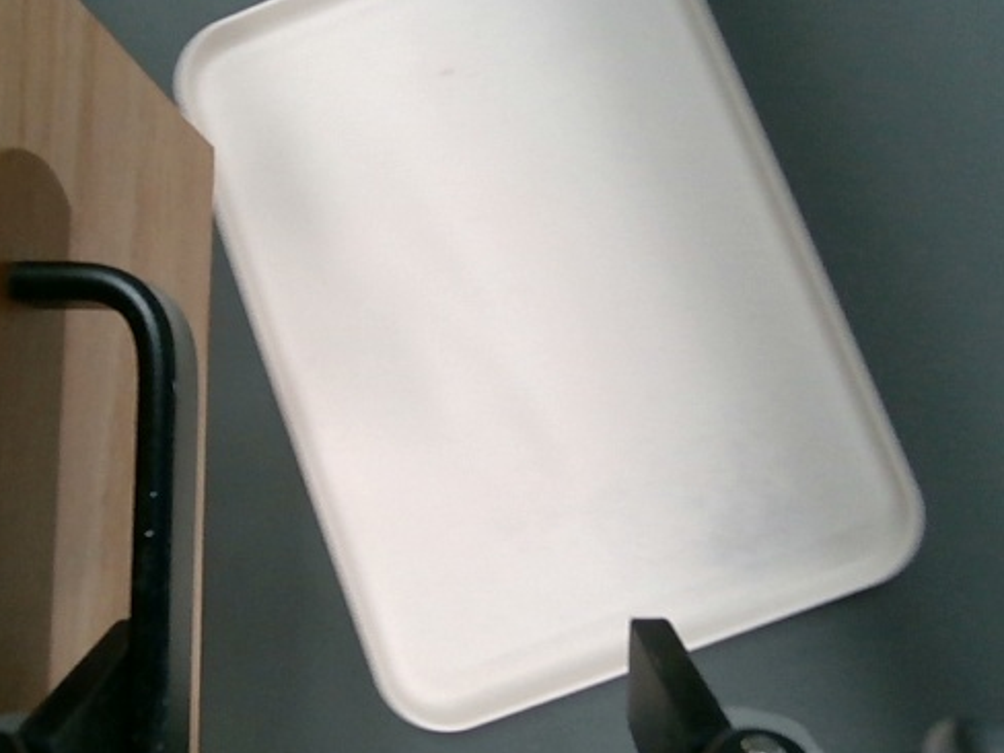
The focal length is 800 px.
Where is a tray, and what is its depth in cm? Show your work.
Pixel: (550, 340)
Edges: (276, 395), (794, 205)
Span in the image = √((794 − 276)² + (395 − 205)²) = 552 px
Actual span ≈ 27.7 cm
Distance from the camera = focal length × actual span / span in the image = 800 × 27.7 / 552 = 40.1 cm
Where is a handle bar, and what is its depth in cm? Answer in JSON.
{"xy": [151, 548], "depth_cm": 12.9}
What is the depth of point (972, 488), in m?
0.37
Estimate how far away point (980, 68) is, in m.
0.39
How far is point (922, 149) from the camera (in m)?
0.39
